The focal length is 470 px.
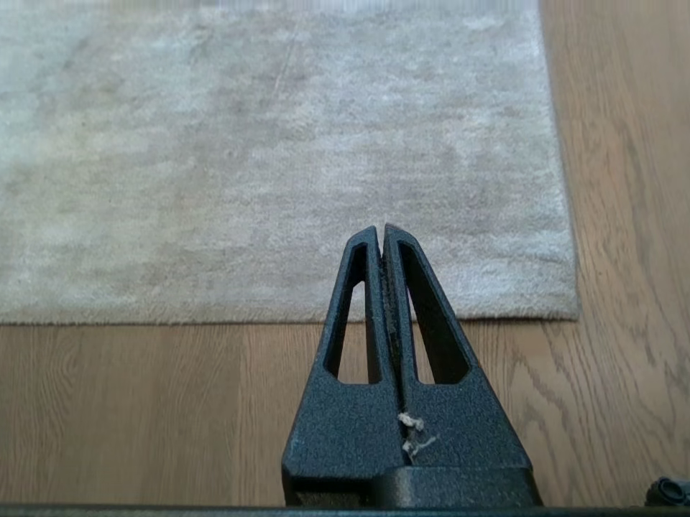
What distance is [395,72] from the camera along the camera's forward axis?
2.712ft

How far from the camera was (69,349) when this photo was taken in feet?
2.36

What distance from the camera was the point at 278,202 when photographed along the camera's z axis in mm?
762

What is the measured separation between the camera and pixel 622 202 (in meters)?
0.72

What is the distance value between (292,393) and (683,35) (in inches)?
35.05

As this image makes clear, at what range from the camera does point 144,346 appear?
713 millimetres

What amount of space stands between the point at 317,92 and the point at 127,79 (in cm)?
36.8

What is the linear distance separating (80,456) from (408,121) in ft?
2.39

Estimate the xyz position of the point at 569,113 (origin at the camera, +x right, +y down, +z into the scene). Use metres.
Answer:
(0.372, -0.241, 0.777)

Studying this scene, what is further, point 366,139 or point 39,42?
point 39,42

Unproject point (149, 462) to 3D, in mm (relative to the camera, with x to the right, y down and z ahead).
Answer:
(-281, 292, 655)

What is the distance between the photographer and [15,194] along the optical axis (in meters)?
0.81

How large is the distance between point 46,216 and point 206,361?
394 mm

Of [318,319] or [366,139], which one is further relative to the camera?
[366,139]

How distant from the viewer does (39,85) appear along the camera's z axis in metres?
0.89

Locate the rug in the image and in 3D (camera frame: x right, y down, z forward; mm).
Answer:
[224,159], at (-208, -170, 799)

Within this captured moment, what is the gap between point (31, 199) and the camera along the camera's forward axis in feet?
2.65

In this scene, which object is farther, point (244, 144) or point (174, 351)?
point (244, 144)
